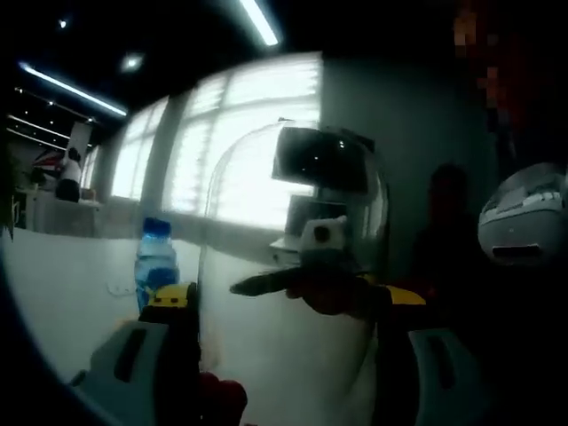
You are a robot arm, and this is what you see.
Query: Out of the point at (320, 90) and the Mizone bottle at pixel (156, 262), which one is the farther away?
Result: the point at (320, 90)
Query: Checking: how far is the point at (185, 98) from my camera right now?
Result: 2.11 m
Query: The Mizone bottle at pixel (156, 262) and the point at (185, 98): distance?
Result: 2.87 m
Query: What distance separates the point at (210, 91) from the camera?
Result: 1.95 m
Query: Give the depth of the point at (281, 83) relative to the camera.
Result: 1.61 m
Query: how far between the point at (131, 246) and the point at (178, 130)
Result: 1.88 m
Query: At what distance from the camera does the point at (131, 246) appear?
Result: 0.70 m
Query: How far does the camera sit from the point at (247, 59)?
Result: 1.85 m
